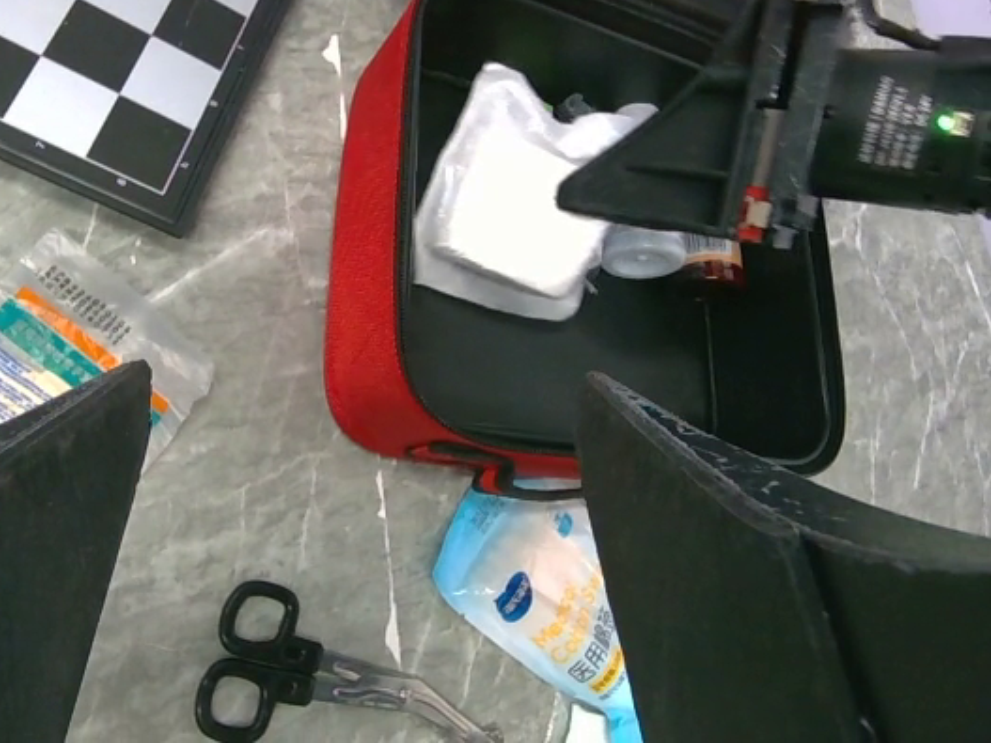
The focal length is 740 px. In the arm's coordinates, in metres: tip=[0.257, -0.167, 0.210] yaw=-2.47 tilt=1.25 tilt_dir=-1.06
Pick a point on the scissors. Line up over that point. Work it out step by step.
Scissors: pixel (294, 672)
Spot straight below the gripper: (181, 469)
Error right in the image ≈ 0.055 m
Error up in the image ≈ -0.082 m
Image right, in the arm's axes = (cos(yaw), sin(yaw)) = (cos(-2.47), sin(-2.47)) = (-0.783, -0.622)
Image up, in the arm's axes = (-sin(yaw), cos(yaw)) = (0.622, -0.783)
Move = error right * image right + error up * image up = 0.055 * (-0.783, -0.622) + (-0.082) * (0.622, -0.783) = (-0.094, 0.030) m
Target = tip + move = (0.257, -0.167) + (-0.094, 0.030) = (0.163, -0.137) m
Length of the move = sqrt((-0.094)^2 + 0.030^2) = 0.099 m
Lined up before the move (within 0.02 m)? 0.099 >= 0.02, so no
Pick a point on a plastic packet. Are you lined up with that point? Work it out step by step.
Plastic packet: pixel (61, 320)
Spot straight below the gripper: (181, 469)
Error right in the image ≈ -0.057 m
Error up in the image ≈ 0.058 m
Image right, in the arm's axes = (cos(yaw), sin(yaw)) = (cos(-2.47), sin(-2.47)) = (-0.783, -0.622)
Image up, in the arm's axes = (-sin(yaw), cos(yaw)) = (0.622, -0.783)
Move = error right * image right + error up * image up = -0.057 * (-0.783, -0.622) + 0.058 * (0.622, -0.783) = (0.081, -0.010) m
Target = tip + move = (0.257, -0.167) + (0.081, -0.010) = (0.338, -0.177) m
Length of the move = sqrt(0.081^2 + (-0.010)^2) = 0.082 m
Lined up (within 0.02 m)? 0.082 >= 0.02, so no
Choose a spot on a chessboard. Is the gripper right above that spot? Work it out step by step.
Chessboard: pixel (68, 4)
Spot straight below the gripper: (181, 469)
Error right in the image ≈ -0.076 m
Error up in the image ≈ 0.198 m
Image right, in the arm's axes = (cos(yaw), sin(yaw)) = (cos(-2.47), sin(-2.47)) = (-0.783, -0.622)
Image up, in the arm's axes = (-sin(yaw), cos(yaw)) = (0.622, -0.783)
Move = error right * image right + error up * image up = -0.076 * (-0.783, -0.622) + 0.198 * (0.622, -0.783) = (0.183, -0.108) m
Target = tip + move = (0.257, -0.167) + (0.183, -0.108) = (0.440, -0.275) m
Length of the move = sqrt(0.183^2 + (-0.108)^2) = 0.212 m
Lined up (within 0.02 m)? 0.212 >= 0.02, so no
